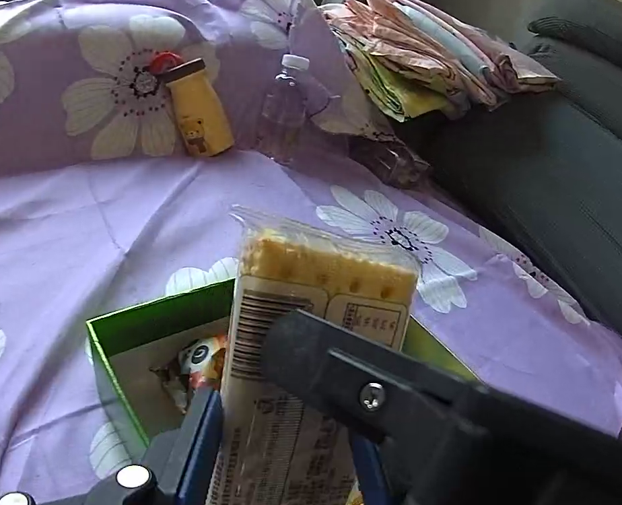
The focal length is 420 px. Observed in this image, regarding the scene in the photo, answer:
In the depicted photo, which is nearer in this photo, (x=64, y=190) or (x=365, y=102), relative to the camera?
(x=64, y=190)

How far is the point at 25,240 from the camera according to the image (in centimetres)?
32.3

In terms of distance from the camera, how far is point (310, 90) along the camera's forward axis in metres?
0.609

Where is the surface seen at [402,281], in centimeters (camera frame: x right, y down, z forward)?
(2.7, 0.8, 12.2)

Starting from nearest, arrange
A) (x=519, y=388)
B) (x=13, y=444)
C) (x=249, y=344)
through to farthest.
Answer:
(x=249, y=344) → (x=13, y=444) → (x=519, y=388)

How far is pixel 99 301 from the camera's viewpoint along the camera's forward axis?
0.961 ft

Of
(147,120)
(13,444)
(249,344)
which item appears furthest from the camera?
(147,120)

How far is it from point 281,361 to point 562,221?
2.478 feet

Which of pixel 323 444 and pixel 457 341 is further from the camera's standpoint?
pixel 457 341

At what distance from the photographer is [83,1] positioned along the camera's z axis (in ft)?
1.595

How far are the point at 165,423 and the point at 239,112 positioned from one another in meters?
0.479

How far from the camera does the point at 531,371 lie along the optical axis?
42.3cm

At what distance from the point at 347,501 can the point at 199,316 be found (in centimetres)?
17.2

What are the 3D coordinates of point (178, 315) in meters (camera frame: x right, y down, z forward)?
(-0.083, 0.039, 0.248)

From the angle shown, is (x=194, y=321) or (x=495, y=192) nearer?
(x=194, y=321)

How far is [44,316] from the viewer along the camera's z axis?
26.8 cm

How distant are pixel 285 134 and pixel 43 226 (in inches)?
15.02

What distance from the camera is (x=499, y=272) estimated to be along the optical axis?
1.896 ft

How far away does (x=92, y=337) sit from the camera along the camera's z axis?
196 millimetres

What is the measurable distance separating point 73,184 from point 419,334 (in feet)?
1.288

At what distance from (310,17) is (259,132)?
0.723 feet

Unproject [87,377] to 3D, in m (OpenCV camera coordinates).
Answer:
(-0.154, 0.083, 0.246)

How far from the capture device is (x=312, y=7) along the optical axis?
608 millimetres
